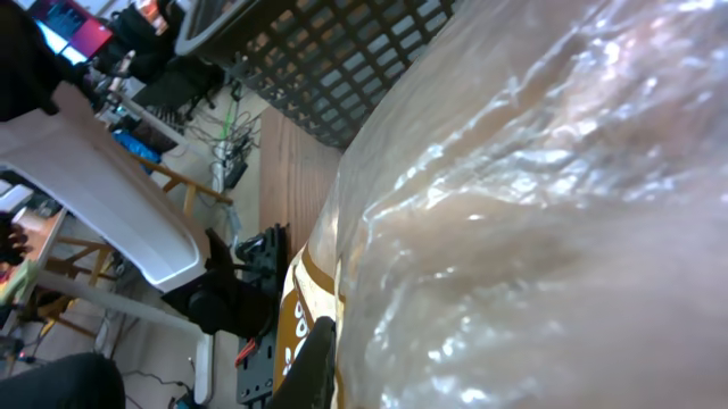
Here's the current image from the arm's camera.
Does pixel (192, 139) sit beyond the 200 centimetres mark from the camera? yep
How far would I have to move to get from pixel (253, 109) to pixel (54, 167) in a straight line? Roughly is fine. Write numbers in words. three hundred seven centimetres
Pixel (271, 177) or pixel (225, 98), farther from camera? pixel (225, 98)
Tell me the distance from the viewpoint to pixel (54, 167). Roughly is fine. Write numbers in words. twenty-eight centimetres
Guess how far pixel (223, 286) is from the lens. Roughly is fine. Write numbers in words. forty-one centimetres
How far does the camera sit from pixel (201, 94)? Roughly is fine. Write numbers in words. three hundred eighty-four centimetres
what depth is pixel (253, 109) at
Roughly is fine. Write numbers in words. three hundred seventeen centimetres
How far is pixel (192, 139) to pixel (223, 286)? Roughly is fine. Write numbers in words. three hundred forty-nine centimetres
